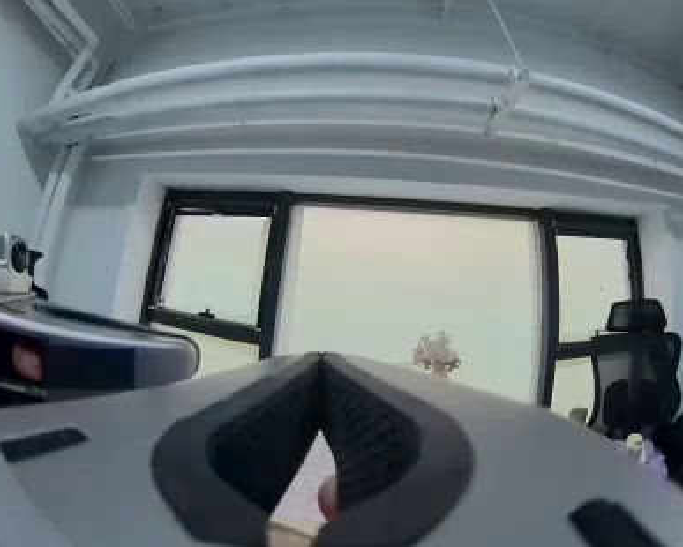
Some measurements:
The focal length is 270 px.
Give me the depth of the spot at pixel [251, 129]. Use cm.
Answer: That's 128.3 cm.
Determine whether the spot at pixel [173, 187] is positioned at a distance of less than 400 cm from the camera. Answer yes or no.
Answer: yes
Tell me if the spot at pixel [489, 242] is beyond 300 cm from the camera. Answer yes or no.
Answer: no
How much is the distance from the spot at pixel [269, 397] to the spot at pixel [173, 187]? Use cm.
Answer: Around 204.8 cm.
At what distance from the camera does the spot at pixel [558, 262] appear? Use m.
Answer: Close to 1.525 m.
